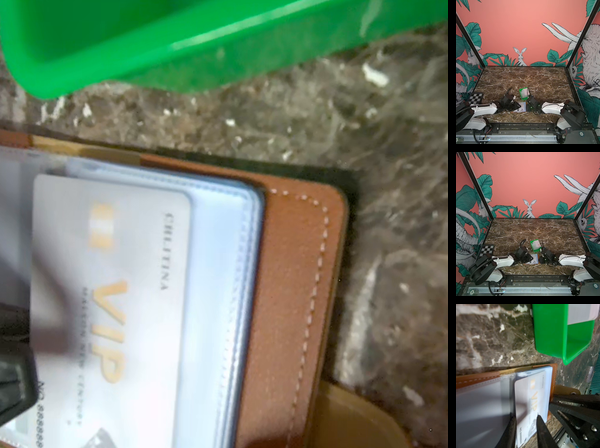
Please tell me the depth of the green tray at (104, 12) as seen from the camera. Use centimeters.
8.9
Please tell me the depth of the white card at (109, 320) as seen from the camera. Use centimeters.
10.8
Please tell me the depth of pixel (419, 4) as seen from the camera. Use centimeters.
6.5
Please tell me the depth of pixel (333, 233) as seen from the camera. Use centimeters.
8.1
